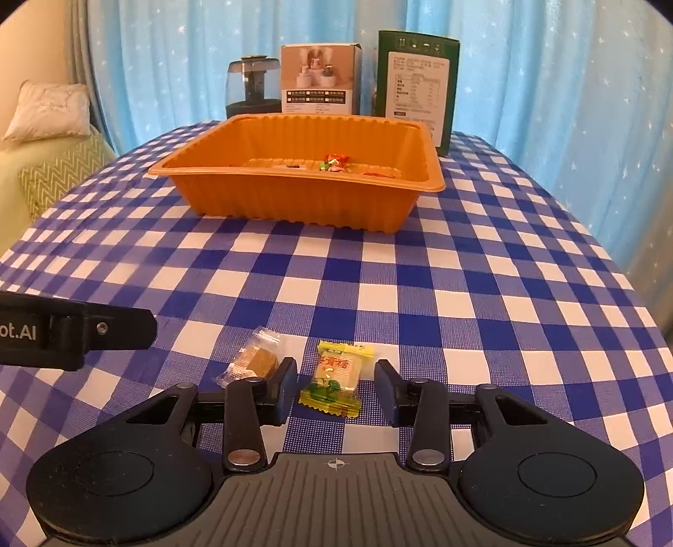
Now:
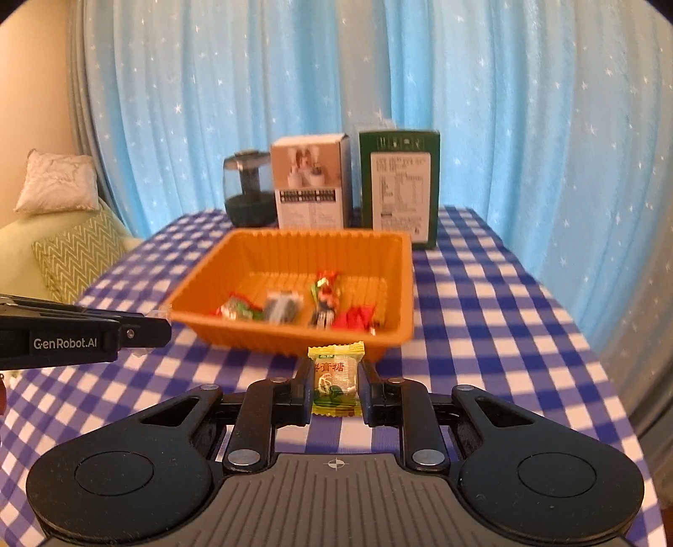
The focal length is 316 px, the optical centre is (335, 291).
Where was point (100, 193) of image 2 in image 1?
[92, 121]
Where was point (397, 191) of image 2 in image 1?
[413, 91]
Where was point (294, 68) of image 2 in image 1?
out of view
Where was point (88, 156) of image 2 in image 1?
[83, 85]
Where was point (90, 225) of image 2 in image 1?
[79, 149]
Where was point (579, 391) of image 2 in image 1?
[610, 292]
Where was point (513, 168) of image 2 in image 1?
[524, 106]
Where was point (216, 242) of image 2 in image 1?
hidden
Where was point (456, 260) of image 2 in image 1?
[470, 166]
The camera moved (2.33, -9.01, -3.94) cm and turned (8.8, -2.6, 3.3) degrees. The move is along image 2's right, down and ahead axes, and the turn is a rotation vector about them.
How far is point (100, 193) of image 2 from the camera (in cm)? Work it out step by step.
In image 1: (92, 121)
Lens distortion: too large to triangulate
Estimated depth ≈ 120.6 cm
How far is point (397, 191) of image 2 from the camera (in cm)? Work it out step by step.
In image 1: (413, 91)
Lens distortion: too large to triangulate
Estimated depth ≈ 48.2 cm
